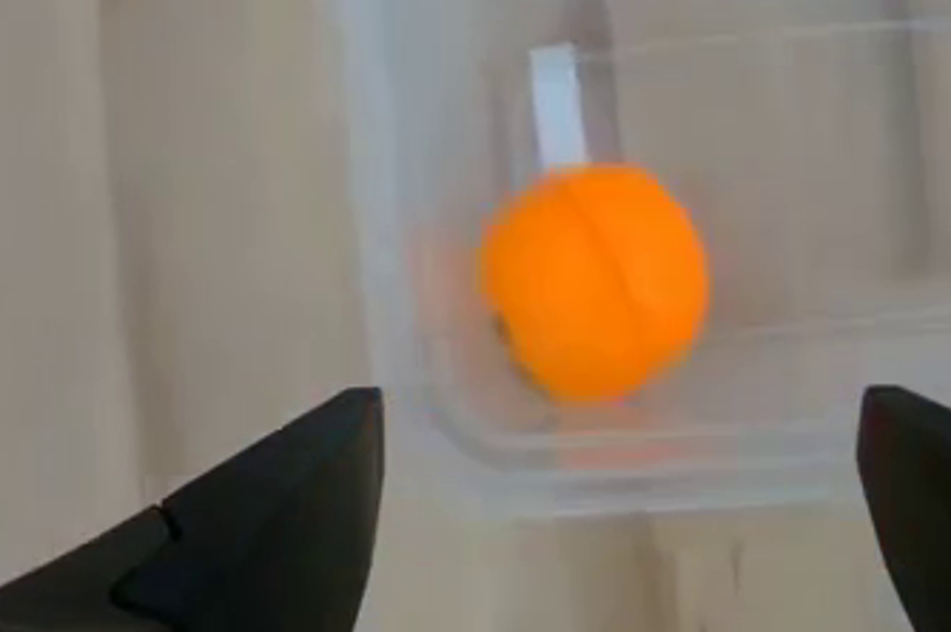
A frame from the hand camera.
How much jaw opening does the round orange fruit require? 4.6 centimetres
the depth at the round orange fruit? 19.6 centimetres
